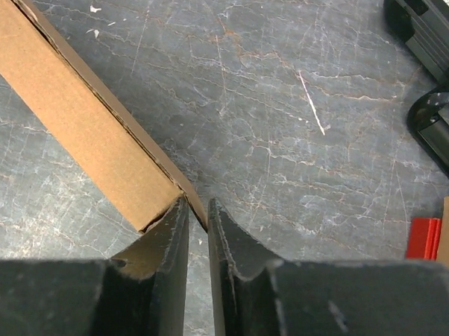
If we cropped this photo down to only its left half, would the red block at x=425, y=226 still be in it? No
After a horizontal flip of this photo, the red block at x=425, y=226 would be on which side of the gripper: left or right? Left
